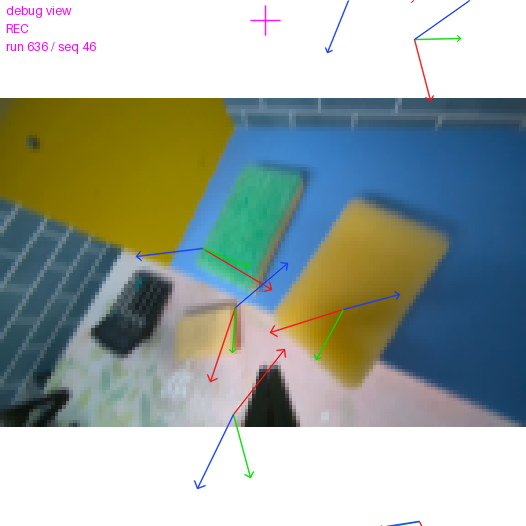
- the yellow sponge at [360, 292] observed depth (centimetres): 12.5
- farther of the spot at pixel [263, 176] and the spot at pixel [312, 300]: spot at pixel [263, 176]
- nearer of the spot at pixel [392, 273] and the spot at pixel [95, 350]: spot at pixel [392, 273]
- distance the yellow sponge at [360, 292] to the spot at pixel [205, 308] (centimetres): 30.0
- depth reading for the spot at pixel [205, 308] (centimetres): 35.7
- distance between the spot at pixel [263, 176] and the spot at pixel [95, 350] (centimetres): 51.6
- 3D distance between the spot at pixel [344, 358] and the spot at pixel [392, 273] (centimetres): 6.1
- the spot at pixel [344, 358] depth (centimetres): 11.8
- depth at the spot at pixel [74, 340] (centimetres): 44.5
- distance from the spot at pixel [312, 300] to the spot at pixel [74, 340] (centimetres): 60.4
